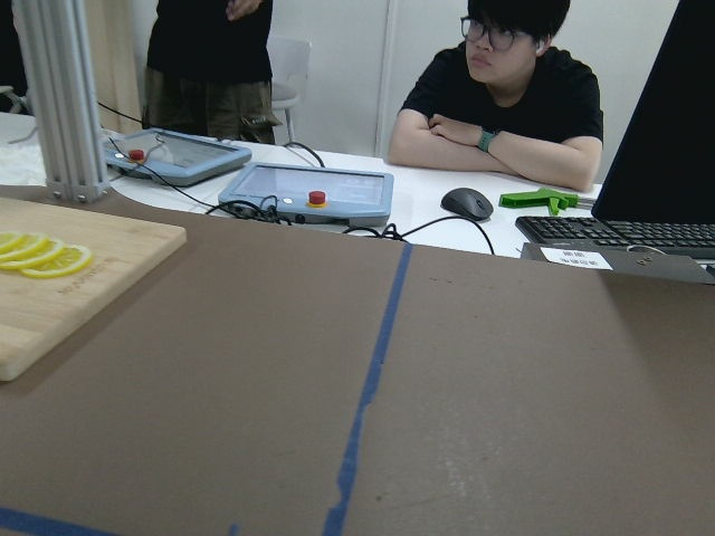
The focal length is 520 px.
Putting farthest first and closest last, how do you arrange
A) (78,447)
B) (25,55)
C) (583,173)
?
(583,173) > (25,55) > (78,447)

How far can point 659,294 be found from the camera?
1.697 ft

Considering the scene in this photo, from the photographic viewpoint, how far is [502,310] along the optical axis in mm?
463

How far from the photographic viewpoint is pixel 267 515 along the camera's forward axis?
273mm

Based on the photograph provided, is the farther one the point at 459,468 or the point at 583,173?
the point at 583,173

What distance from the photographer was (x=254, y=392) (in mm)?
350

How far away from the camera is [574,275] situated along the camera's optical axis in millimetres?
531

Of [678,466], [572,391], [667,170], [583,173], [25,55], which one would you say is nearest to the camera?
[678,466]

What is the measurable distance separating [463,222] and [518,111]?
14.44 inches

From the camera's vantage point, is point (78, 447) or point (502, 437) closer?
point (78, 447)

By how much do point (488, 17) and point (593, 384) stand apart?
790 mm

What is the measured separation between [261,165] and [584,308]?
0.632m

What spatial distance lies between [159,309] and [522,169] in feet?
2.578

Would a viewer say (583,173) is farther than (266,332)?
Yes

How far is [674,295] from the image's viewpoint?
0.516 m

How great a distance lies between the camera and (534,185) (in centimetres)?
98.6

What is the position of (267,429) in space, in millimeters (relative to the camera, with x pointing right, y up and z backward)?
(-57, -102, -323)

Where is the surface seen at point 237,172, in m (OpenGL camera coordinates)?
(-0.218, 0.169, -0.930)

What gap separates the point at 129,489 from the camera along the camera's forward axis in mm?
279

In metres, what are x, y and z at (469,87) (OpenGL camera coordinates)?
(0.231, 0.372, -1.075)

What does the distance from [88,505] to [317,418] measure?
135mm

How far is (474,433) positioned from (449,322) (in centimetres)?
12.1

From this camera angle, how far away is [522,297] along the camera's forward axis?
485 mm
